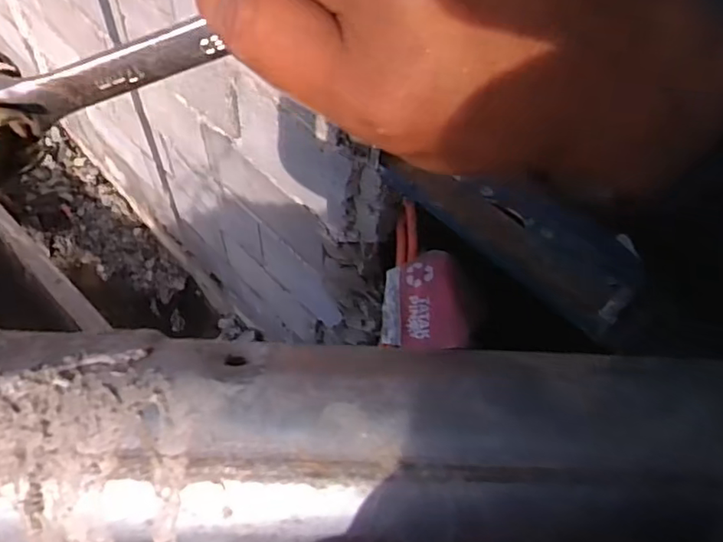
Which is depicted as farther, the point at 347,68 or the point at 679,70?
the point at 679,70

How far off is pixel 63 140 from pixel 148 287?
0.73 metres

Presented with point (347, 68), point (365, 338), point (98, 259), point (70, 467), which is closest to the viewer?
point (70, 467)

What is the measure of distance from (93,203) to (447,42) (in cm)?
242.3

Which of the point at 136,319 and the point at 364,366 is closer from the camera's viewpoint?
the point at 364,366

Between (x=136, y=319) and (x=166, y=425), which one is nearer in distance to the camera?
(x=166, y=425)

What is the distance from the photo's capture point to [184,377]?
0.373 feet

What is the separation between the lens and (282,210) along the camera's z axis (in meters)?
1.21

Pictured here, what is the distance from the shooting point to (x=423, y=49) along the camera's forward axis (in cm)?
12.1

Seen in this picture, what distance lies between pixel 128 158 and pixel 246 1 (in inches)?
73.78

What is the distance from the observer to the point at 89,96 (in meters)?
0.17

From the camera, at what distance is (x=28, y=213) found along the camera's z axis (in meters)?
2.24

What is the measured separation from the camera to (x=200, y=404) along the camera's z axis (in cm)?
11.0

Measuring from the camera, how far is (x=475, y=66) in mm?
124

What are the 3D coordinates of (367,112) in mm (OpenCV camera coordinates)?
(1, -36, 130)

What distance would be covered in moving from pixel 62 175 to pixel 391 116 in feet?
8.12

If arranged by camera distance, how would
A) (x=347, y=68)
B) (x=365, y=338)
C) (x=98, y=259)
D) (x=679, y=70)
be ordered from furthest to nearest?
1. (x=98, y=259)
2. (x=365, y=338)
3. (x=679, y=70)
4. (x=347, y=68)

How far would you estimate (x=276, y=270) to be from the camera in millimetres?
1435

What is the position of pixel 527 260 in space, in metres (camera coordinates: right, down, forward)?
(0.209, -0.013, 0.717)

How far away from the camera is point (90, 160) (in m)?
2.27

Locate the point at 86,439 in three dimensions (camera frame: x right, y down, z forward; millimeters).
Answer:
(-51, 31, 106)

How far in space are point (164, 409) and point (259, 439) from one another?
0.76 inches

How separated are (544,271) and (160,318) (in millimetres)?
1854
